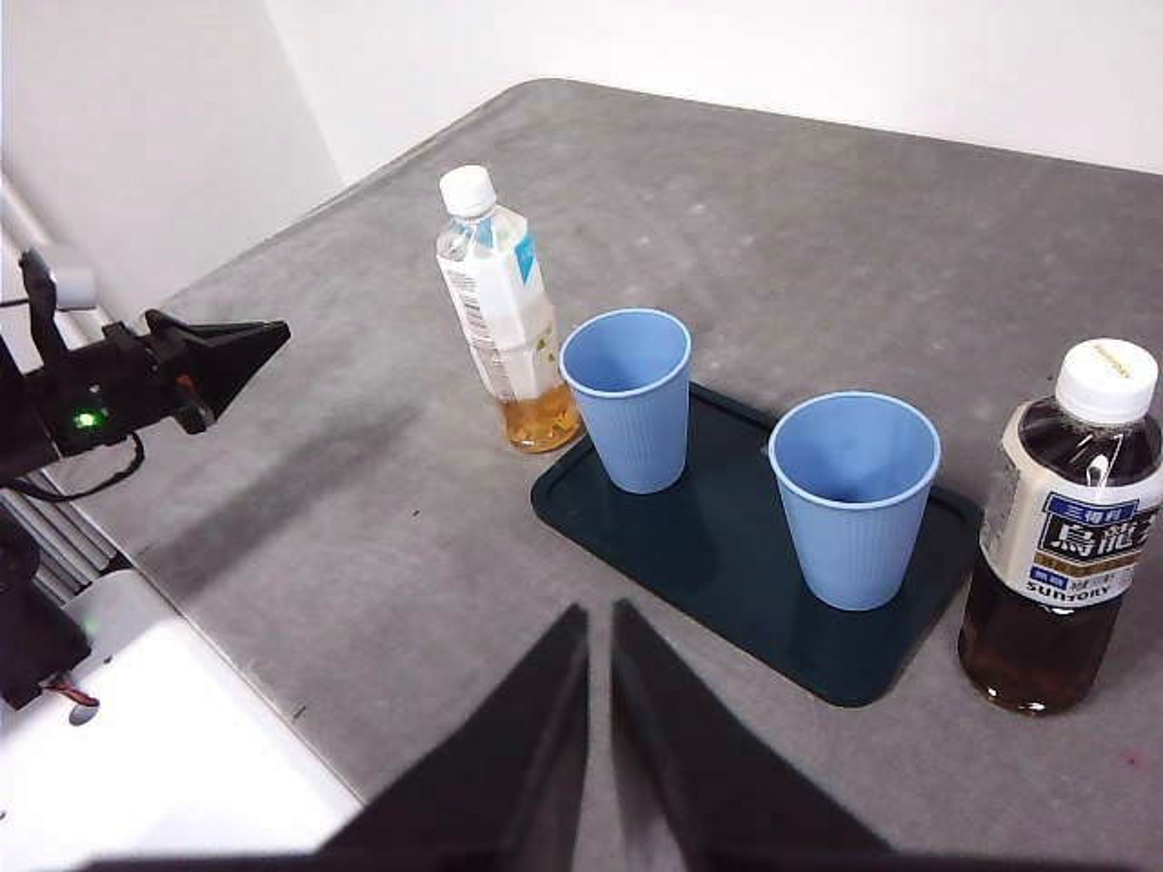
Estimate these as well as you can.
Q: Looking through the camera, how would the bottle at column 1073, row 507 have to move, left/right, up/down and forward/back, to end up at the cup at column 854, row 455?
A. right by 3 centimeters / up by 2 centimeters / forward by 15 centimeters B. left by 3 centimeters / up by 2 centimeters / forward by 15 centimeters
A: B
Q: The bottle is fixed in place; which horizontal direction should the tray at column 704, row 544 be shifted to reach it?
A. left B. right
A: B
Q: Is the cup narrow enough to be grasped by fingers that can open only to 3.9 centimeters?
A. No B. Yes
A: A
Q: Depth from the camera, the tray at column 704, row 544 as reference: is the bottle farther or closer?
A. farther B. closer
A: B
